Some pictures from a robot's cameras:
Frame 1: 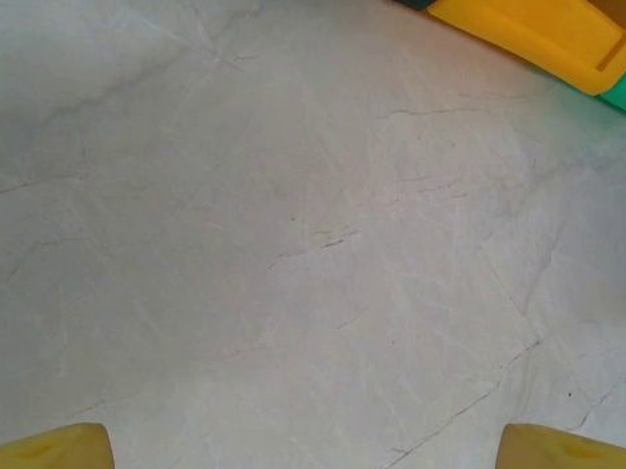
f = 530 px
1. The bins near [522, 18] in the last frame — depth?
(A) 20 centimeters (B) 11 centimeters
A
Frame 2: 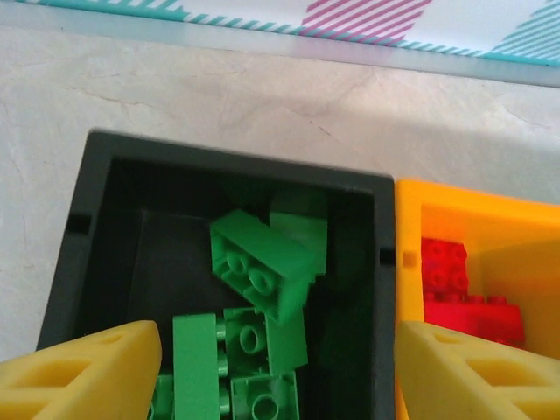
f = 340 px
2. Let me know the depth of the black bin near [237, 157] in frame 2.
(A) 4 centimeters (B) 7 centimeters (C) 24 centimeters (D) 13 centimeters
D
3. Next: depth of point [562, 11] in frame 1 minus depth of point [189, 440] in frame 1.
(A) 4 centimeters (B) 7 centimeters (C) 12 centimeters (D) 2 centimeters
B
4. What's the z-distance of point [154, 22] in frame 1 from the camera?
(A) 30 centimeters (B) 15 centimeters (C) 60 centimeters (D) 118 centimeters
B
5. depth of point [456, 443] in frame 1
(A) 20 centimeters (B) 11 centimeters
A
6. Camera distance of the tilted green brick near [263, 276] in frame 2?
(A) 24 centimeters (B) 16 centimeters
B
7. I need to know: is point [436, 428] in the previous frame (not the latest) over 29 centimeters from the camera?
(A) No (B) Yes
A
